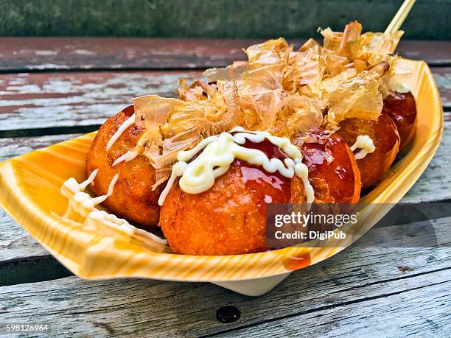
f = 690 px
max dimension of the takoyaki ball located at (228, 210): 4.1 centimetres
